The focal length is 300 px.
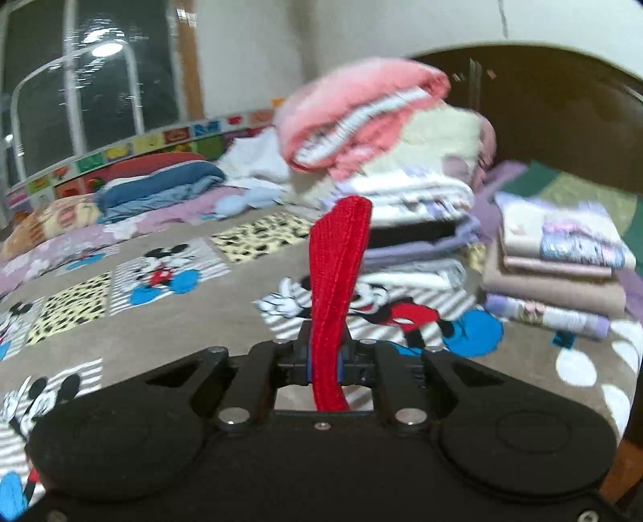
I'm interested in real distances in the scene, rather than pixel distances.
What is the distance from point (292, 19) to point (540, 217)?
198.5cm

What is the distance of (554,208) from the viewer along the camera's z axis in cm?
37.1

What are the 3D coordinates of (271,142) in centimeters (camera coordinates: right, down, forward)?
(-23.8, -53.1, 128.0)

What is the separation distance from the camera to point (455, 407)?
0.061m

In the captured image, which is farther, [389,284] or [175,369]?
[389,284]

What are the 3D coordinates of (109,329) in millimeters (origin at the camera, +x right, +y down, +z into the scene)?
(-427, 142, 473)

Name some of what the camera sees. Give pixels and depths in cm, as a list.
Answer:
- red knit garment (340, 276): 10.8 cm

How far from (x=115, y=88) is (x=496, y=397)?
186.9 cm

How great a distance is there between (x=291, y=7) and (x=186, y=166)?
4.483 feet

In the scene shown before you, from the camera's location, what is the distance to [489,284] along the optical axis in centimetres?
38.2

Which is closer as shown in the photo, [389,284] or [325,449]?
[325,449]

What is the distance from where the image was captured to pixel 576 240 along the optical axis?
28.5cm

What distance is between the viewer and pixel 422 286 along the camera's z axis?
49.1 centimetres

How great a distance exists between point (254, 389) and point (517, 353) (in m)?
0.380

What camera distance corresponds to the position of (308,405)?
0.314m

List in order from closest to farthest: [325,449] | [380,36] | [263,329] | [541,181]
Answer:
[325,449], [263,329], [541,181], [380,36]

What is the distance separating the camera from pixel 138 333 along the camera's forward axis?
0.458 m

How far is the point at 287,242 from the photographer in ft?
2.425
